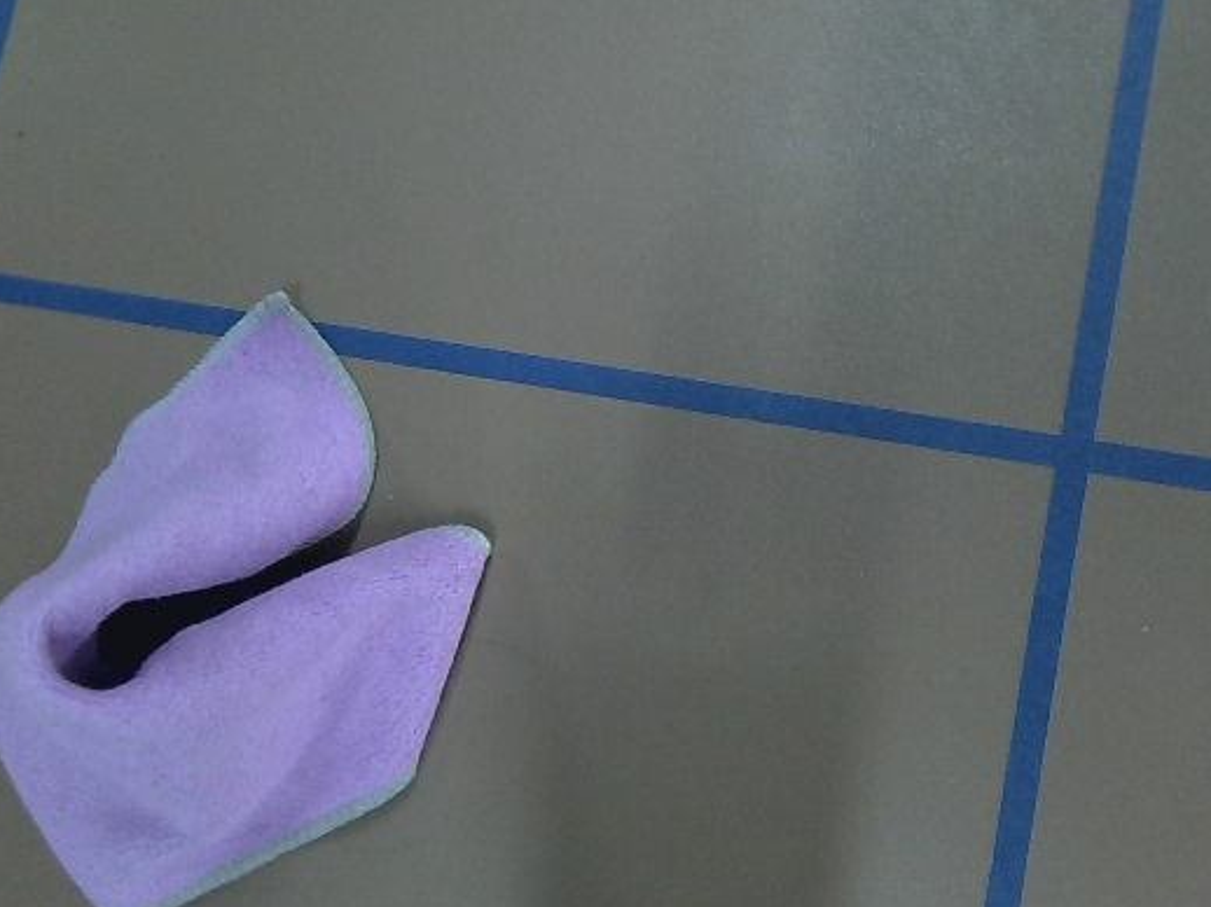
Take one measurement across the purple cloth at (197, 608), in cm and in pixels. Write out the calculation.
Physical size ≈ 14.0 cm
Opposite edges: (95, 484), (363, 811)
Apparent size = √((363 - 95)² + (811 - 484)²) = 423 px
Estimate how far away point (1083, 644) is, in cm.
32.0
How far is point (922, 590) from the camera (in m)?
0.328
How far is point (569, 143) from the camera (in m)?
0.358
